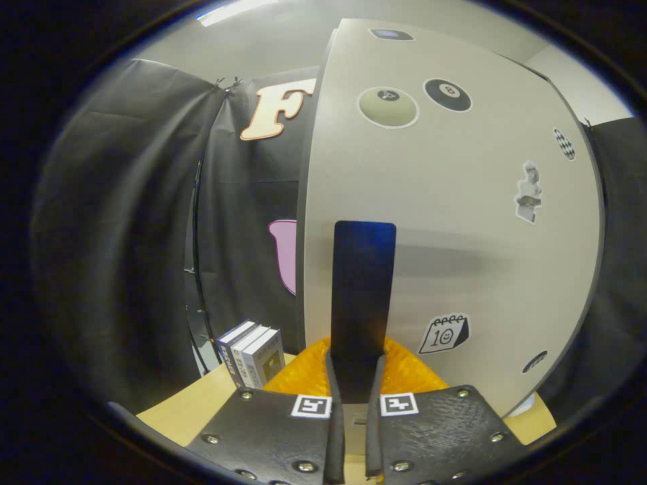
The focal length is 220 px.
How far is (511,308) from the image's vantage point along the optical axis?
13.0cm

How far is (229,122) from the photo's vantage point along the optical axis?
0.609 metres

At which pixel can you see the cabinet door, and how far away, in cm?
[461, 242], 13.2 cm

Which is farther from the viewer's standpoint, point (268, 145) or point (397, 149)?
point (268, 145)

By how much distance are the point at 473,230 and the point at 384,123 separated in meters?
0.108

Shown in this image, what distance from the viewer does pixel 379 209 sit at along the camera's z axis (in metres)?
0.135

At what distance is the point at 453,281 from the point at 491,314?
5.7 cm

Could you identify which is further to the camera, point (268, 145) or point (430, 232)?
point (268, 145)

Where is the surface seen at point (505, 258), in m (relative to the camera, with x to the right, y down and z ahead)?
(0.140, 0.013, 0.129)

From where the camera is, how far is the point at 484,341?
13.4cm

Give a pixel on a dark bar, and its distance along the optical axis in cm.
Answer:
(363,283), 10.4 cm

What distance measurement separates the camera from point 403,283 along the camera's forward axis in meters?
0.137

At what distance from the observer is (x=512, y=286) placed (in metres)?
0.129

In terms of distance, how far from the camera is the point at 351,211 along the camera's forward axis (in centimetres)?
13.6

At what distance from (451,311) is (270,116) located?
0.735 metres

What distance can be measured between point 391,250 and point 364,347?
0.202 feet

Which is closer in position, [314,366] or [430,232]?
[314,366]

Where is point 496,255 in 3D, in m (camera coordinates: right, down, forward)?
(0.129, 0.010, 0.130)

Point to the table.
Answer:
(191, 411)

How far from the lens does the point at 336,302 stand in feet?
0.348
